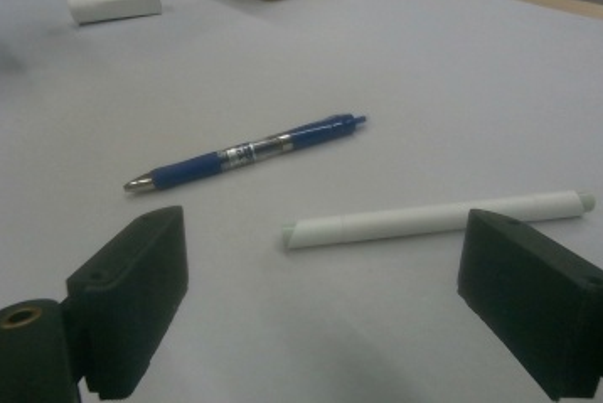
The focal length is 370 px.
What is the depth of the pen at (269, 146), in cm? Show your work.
Actual span: about 15.0 cm
Edges: (126, 189), (366, 118)
Span in pixels = sqrt((366 - 126)^2 + (189 - 118)^2) = 250 px
Distance = focal length * actual span / span in pixels = 370 * 15.0 / 250 = 22.2 cm
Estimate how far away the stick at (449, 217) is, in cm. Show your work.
Actual span: about 15.1 cm
Edges: (284, 236), (595, 201)
Span in pixels = sqrt((595 - 284)^2 + (236 - 201)^2) = 313 px
Distance = focal length * actual span / span in pixels = 370 * 15.1 / 313 = 17.8 cm
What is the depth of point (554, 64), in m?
0.273
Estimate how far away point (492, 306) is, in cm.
8.6
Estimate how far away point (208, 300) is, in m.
0.160
